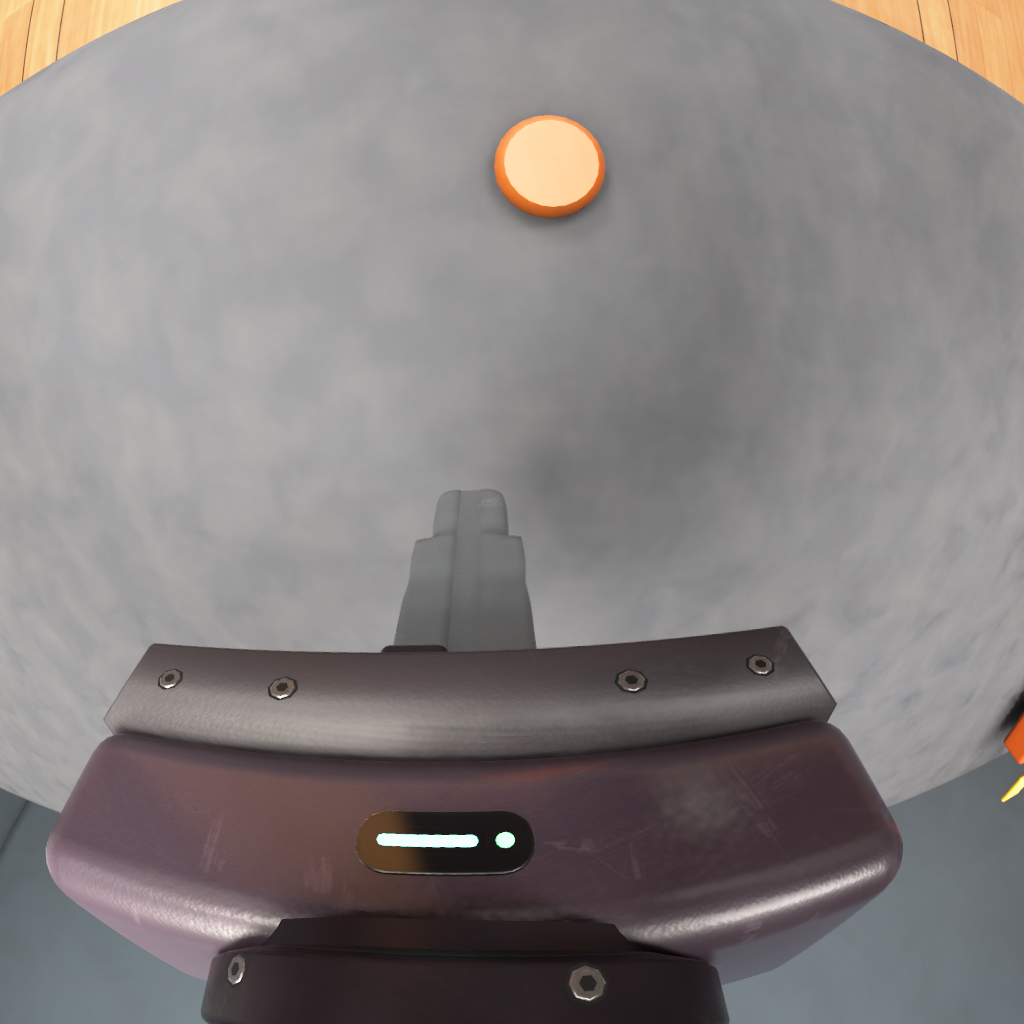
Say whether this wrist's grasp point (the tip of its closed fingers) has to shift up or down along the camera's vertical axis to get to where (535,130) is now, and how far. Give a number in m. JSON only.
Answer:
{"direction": "up", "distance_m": 0.161}

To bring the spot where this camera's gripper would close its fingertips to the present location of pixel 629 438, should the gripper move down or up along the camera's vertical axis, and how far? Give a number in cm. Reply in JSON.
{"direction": "up", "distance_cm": 3.9}

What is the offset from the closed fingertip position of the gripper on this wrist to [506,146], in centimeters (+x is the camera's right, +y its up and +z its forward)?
(1.0, 15.4, 1.7)

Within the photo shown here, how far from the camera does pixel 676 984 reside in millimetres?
32

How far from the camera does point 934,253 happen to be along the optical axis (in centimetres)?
20.7

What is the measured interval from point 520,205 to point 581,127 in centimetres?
4.6

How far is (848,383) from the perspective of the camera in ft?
0.80

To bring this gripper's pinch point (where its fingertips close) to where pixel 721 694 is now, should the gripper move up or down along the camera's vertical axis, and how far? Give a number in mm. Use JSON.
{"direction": "down", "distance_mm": 24}

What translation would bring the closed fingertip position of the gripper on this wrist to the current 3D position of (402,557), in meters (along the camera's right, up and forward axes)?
(-0.048, -0.023, 0.121)

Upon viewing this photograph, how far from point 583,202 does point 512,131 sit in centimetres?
4.4

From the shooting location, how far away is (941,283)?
0.705 feet

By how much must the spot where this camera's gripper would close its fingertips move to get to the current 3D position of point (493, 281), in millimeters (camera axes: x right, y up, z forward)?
(4, 106, 56)

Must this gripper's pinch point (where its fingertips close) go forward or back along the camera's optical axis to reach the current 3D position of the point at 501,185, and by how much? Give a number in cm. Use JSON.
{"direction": "forward", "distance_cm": 2.9}

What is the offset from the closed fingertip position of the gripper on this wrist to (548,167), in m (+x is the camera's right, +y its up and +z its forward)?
(0.028, 0.146, 0.021)

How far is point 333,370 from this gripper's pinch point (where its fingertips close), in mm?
124

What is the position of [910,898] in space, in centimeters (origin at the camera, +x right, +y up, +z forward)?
(156.1, -151.4, 120.3)

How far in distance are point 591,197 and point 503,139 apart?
0.150 ft

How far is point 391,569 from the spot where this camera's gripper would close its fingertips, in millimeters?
139

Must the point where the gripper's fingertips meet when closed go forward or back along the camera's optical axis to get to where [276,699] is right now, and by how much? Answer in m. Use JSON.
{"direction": "back", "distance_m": 0.097}

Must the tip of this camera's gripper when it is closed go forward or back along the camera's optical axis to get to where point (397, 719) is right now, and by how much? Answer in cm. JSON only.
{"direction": "back", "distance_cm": 9.9}
